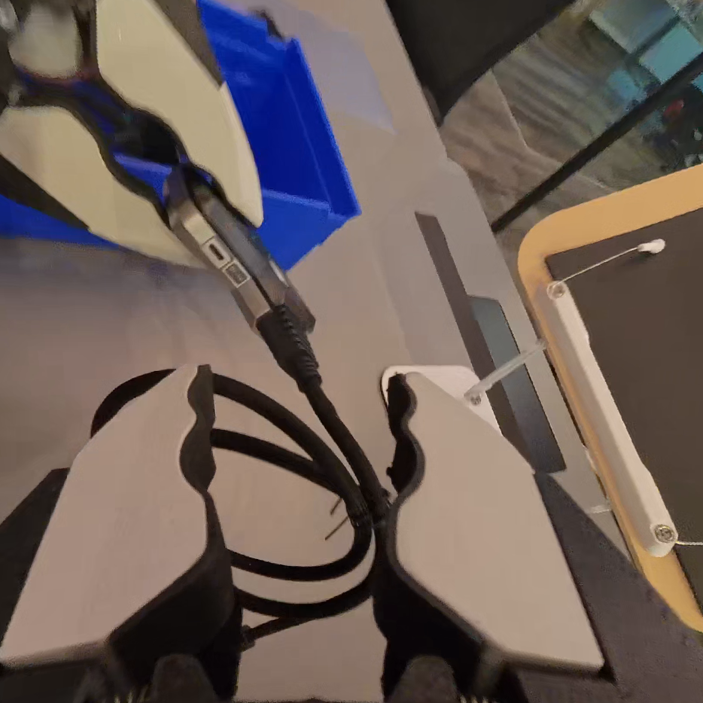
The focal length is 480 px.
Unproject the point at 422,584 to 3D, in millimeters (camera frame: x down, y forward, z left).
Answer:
(34, 67, -10)

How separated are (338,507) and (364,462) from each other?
25.0 cm

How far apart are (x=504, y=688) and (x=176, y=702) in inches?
1.60

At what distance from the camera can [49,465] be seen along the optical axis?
0.277 m

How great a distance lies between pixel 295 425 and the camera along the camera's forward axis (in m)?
0.154

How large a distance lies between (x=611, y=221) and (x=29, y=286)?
1.500 ft

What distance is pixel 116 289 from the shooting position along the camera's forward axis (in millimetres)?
366

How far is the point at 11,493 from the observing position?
25.7 centimetres

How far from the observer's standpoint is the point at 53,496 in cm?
7.5

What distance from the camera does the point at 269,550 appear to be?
0.339m

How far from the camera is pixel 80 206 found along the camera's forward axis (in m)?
0.177

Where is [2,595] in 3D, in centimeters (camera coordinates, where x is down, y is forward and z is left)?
(3.4, 5.8, 4.9)

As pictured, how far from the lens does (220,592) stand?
0.070 meters

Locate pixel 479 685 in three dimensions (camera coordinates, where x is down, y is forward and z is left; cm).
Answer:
(4.5, 6.1, -1.7)

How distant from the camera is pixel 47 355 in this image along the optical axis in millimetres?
310
